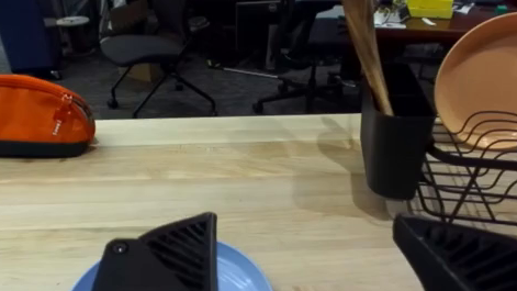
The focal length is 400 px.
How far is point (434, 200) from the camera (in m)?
0.472
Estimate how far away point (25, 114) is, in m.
0.540
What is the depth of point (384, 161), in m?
0.404
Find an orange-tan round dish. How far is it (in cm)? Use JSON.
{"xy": [505, 70], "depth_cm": 54.5}
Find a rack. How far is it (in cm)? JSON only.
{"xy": [486, 183], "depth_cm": 49.8}
